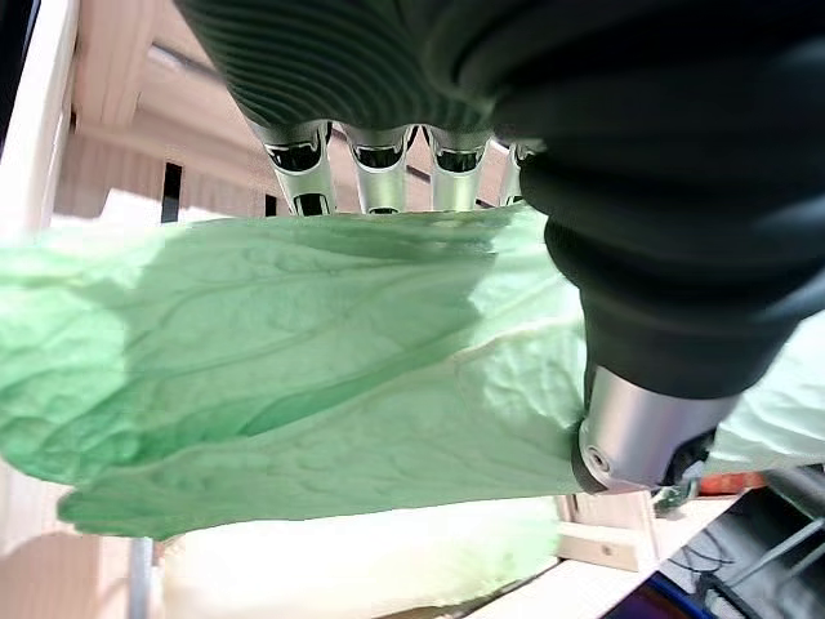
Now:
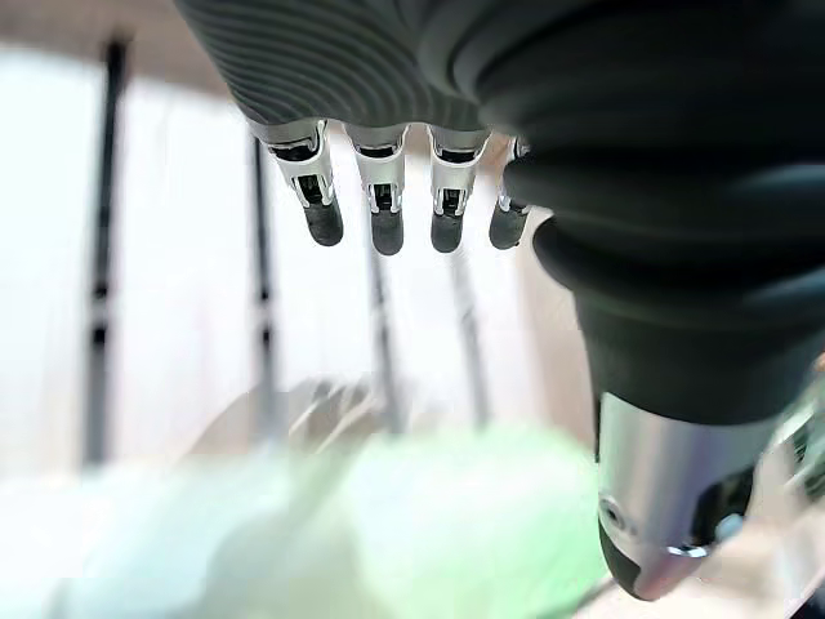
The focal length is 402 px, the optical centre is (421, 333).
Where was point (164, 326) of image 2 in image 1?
hidden
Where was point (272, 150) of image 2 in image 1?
on the gripper
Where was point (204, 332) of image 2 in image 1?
hidden
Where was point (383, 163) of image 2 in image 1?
moved
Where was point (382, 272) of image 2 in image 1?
hidden
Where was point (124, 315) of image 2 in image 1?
hidden
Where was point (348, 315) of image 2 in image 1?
hidden
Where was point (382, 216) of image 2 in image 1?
moved
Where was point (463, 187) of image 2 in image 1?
moved
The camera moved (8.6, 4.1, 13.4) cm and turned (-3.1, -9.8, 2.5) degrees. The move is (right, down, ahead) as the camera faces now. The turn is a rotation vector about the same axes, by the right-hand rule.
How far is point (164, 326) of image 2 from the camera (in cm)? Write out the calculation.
Match in image 1: hidden, so can't triangulate
Estimated depth ≈ 23.7 cm
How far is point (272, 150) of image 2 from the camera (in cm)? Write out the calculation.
Match in image 1: it moves with the camera, so can't triangulate
Estimated depth ≈ 12.3 cm
